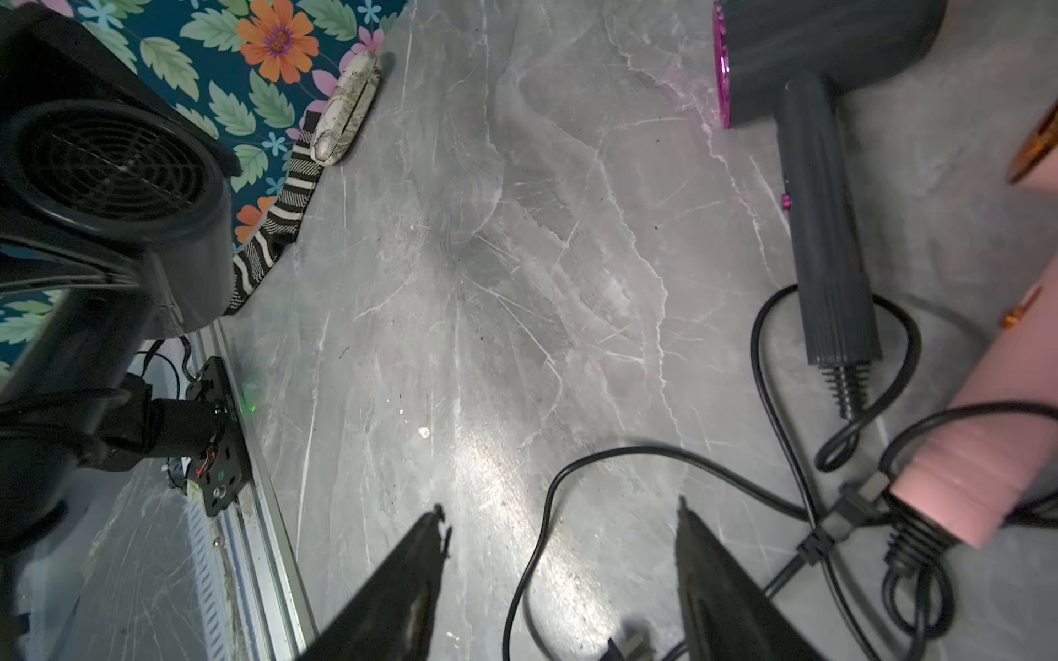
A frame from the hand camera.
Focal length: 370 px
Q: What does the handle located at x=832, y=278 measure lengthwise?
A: 6.3 in
